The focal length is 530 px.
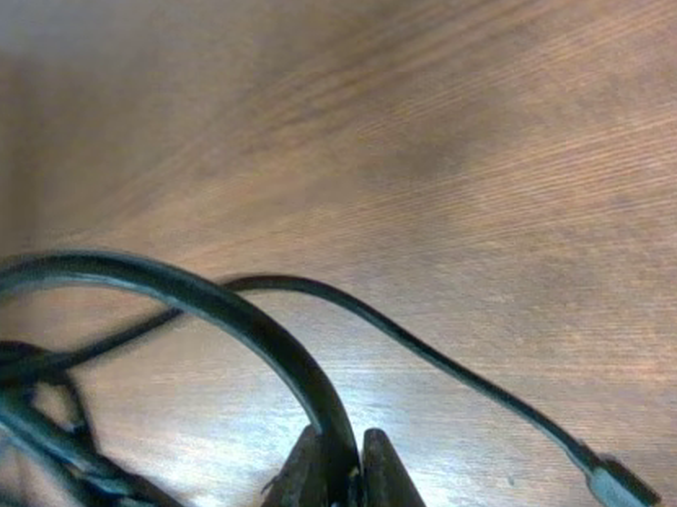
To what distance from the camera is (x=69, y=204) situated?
25.54 inches

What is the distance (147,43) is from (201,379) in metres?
0.316

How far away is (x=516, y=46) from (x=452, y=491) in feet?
0.824

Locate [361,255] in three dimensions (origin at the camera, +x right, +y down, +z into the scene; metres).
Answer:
(0.015, 0.001, 0.344)

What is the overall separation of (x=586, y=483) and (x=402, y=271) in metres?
0.149

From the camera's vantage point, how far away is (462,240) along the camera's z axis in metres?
0.294

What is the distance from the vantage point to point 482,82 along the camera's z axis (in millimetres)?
279

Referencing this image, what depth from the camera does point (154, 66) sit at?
1.635 ft

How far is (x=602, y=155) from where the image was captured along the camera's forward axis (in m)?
0.241

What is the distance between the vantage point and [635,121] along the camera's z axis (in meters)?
0.231

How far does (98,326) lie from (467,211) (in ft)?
1.597

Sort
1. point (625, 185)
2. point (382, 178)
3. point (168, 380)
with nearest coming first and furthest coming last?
point (625, 185)
point (382, 178)
point (168, 380)

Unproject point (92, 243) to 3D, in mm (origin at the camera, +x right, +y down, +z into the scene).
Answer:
(-281, -11, 611)

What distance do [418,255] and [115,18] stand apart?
429mm

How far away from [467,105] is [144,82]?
35.0 centimetres

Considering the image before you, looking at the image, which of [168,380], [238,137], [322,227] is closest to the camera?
[322,227]

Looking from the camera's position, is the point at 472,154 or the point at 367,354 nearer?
the point at 472,154

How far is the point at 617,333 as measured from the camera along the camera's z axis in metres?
0.242

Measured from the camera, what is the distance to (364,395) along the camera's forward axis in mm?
350

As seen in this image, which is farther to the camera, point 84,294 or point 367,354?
point 84,294

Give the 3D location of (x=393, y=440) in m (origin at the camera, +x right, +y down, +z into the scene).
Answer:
(0.036, 0.120, 0.337)

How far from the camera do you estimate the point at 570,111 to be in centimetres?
25.0

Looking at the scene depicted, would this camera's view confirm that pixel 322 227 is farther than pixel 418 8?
Yes
